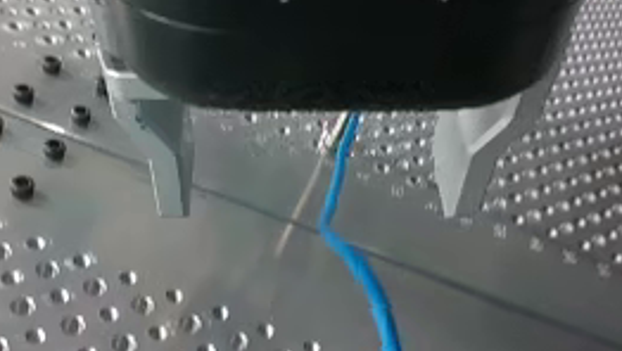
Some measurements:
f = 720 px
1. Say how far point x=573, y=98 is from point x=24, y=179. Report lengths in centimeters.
roughly 41.3 cm
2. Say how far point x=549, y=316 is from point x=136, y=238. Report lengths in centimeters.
roughly 20.4 cm
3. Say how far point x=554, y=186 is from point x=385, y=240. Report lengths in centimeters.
roughly 14.7 cm
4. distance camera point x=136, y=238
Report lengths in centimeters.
roughly 30.8 cm
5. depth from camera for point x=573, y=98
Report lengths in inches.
roughly 22.0 in
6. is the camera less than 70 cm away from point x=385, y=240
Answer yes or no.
yes
